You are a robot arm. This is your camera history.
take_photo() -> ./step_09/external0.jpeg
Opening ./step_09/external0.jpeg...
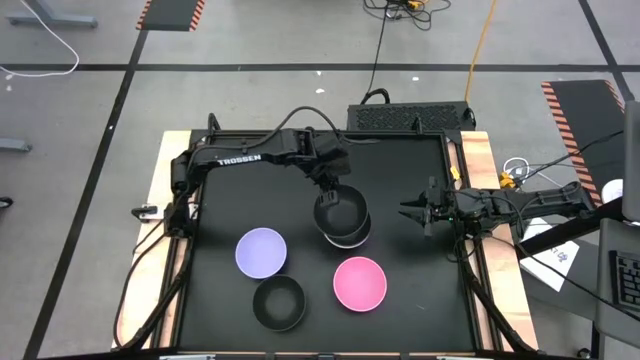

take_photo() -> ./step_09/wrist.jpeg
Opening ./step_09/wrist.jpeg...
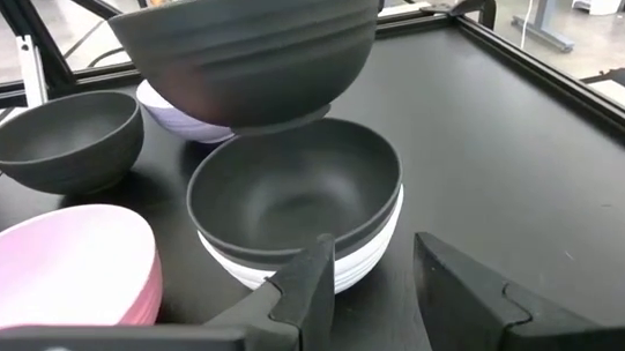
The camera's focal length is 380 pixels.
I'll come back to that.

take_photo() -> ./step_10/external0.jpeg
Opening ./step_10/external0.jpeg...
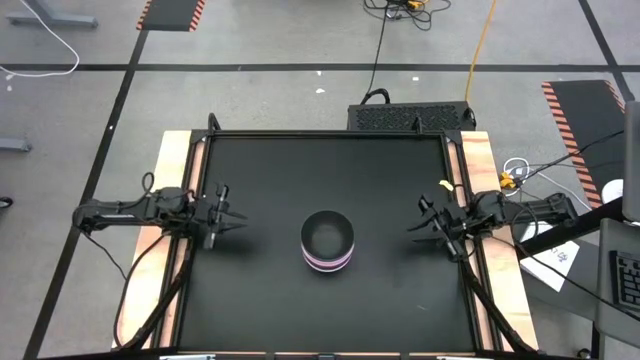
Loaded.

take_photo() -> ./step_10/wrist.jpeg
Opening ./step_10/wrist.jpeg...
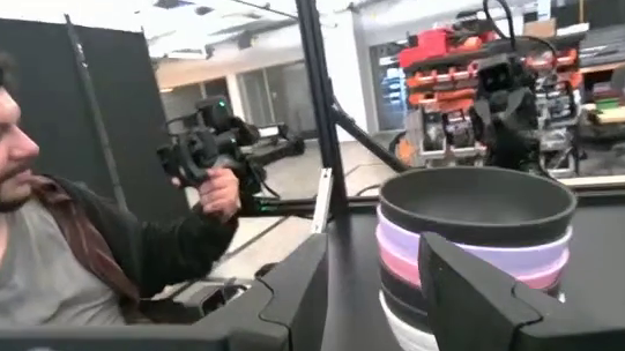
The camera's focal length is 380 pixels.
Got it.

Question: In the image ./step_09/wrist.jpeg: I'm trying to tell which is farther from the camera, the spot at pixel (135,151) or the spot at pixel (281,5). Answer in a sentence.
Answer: The spot at pixel (135,151) is farther.

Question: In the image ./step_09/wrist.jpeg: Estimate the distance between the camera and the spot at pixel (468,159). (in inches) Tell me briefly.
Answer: Estimated at 15 in.

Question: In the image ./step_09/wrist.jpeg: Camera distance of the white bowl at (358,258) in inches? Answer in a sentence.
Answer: The depth is 9 in.

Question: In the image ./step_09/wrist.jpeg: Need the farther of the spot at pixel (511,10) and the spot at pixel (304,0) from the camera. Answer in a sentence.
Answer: The spot at pixel (511,10) lies farther out.

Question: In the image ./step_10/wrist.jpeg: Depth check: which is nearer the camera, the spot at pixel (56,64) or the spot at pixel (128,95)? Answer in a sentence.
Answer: The spot at pixel (56,64) sits closer.

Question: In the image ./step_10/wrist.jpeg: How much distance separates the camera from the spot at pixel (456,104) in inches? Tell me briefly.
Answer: Estimated at 90 in.

